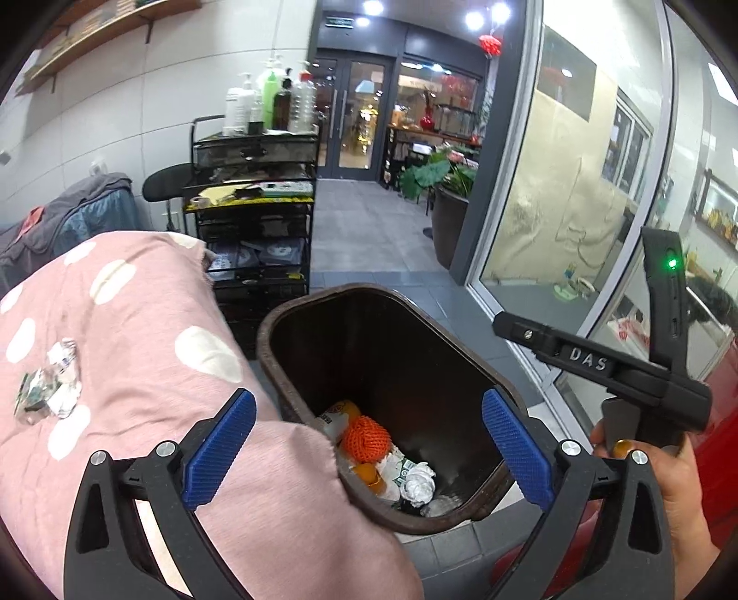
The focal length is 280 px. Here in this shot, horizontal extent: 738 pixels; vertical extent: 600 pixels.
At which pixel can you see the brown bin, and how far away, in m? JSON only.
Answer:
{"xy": [295, 323], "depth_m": 0.348}

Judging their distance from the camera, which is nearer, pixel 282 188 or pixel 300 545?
pixel 300 545

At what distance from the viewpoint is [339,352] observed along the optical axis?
0.441m

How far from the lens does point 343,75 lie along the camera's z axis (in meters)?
3.048

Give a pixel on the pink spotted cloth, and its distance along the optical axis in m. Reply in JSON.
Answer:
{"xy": [152, 323], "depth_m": 0.204}

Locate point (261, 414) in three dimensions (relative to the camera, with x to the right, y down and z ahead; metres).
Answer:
(-0.078, 0.075, 0.183)

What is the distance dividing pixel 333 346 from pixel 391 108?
4246 mm

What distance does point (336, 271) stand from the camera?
189.8 centimetres

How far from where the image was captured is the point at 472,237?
1.515 metres

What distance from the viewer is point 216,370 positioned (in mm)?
197

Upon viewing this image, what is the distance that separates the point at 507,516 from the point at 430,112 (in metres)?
4.606

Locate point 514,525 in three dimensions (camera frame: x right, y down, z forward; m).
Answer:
(0.472, 0.704, 0.633)

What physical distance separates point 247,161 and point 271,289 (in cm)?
40.5

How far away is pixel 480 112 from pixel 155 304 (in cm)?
502.8

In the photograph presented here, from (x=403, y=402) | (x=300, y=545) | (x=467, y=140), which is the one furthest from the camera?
(x=467, y=140)

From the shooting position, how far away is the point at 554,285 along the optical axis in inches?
70.72

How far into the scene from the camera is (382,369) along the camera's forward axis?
0.457 m

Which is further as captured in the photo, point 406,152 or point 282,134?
point 406,152

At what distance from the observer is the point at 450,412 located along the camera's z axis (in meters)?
0.370
